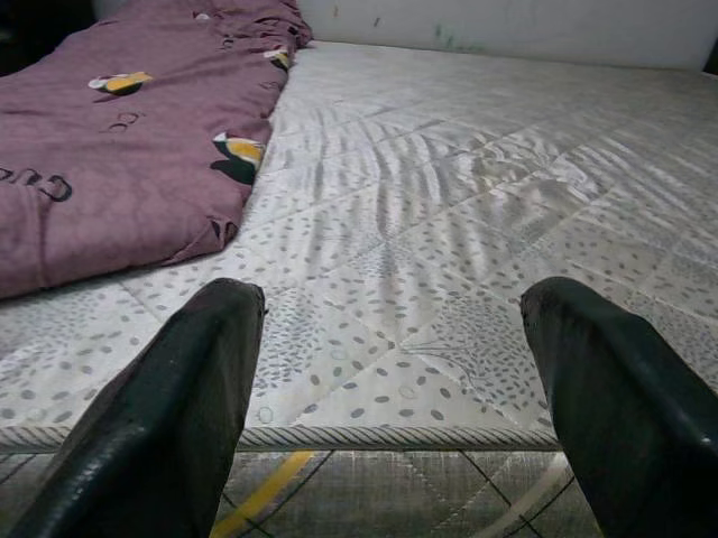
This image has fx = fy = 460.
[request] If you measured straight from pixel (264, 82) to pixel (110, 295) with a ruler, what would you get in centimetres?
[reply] approx. 56.1 centimeters
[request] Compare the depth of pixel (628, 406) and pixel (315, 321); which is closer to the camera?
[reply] pixel (628, 406)
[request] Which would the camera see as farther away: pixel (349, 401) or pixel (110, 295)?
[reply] pixel (110, 295)
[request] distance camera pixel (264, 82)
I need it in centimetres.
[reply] approx. 77.4 centimeters
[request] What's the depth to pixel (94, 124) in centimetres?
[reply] approx. 54.1 centimeters
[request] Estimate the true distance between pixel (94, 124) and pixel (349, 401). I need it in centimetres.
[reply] approx. 48.3 centimeters
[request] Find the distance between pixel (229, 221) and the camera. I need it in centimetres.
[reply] approx. 39.4 centimeters
